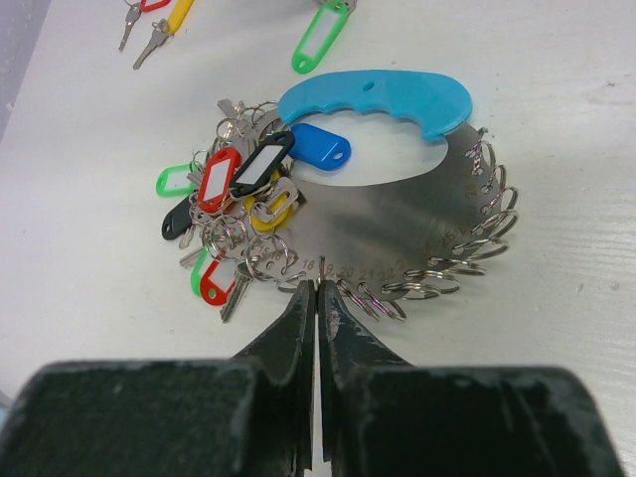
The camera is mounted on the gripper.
The distance between the lens and the round metal plate located at (398, 224) is 0.171 m.
From the viewpoint of this photo, the point at (244, 270) is 0.211 m away.
In this image, the depth of the blue handle located at (378, 99) is roughly 0.194 m.
Of the point at (40, 175) and the point at (518, 314), the camera is closer to the point at (518, 314).
In camera coordinates, the point at (72, 268) has a depth of 0.323 m.
Of the point at (194, 252) and the point at (310, 310), the more remote from the camera is the point at (194, 252).
